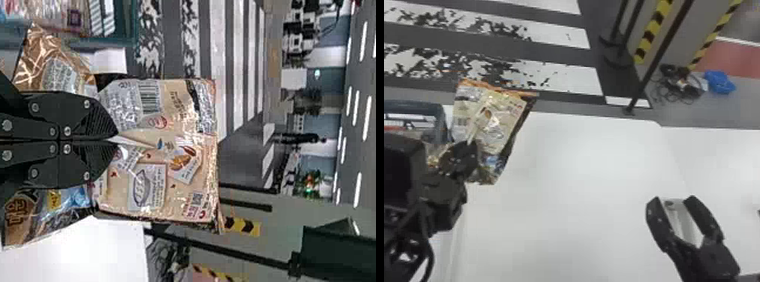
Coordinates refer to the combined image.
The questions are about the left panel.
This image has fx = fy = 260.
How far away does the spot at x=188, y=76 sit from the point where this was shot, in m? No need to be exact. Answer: Close to 2.58 m.
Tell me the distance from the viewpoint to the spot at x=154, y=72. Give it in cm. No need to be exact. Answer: Roughly 204 cm.
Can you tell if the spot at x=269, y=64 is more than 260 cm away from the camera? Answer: Yes
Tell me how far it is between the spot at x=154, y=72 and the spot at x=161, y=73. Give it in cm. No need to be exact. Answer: It comes to 10 cm.
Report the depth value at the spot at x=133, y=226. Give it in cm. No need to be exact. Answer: 69 cm from the camera.
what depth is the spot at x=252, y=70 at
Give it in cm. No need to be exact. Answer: 505 cm, roughly.
